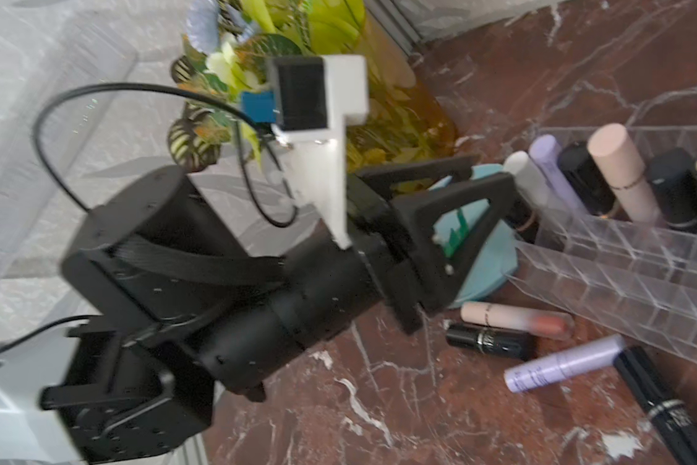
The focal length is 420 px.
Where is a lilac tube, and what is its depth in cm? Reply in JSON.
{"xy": [561, 366], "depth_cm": 28.3}
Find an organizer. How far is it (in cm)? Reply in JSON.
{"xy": [652, 304], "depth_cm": 26.8}
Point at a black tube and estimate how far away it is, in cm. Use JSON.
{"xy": [693, 448], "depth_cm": 21.4}
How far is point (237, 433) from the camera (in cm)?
60.5
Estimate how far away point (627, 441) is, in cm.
25.1
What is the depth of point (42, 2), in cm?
52.2
